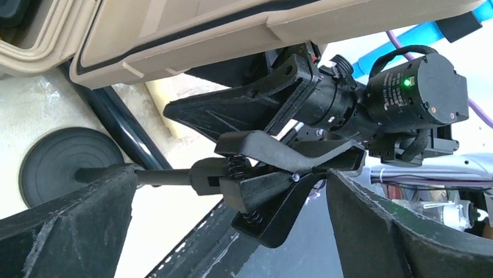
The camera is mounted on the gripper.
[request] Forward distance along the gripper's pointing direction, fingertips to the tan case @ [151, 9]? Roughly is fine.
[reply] 13 centimetres or so.
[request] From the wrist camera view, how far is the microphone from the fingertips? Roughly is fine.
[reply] About 41 centimetres from the microphone.
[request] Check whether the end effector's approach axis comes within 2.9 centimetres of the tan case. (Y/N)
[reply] N
